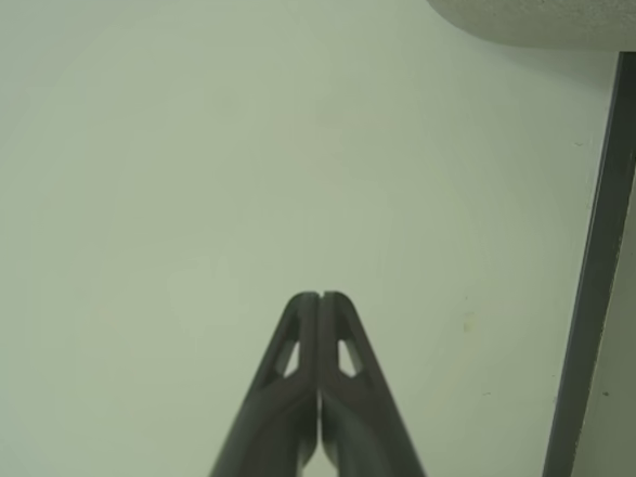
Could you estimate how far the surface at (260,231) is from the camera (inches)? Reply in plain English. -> The surface at (260,231) is at a depth of 25.3 inches.
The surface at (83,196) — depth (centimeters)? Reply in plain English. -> The camera sees the surface at (83,196) at a depth of 60.1 centimeters.
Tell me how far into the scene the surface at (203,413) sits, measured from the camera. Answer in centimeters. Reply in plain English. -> The depth of the surface at (203,413) is 72.1 centimeters.
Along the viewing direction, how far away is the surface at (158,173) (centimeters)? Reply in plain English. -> The surface at (158,173) lies at roughly 60.4 centimeters from the camera.
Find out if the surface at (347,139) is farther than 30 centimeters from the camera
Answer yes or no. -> yes
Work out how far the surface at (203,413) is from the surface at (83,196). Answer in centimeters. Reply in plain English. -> The distance separating the surface at (203,413) and the surface at (83,196) is roughly 32.7 centimeters.
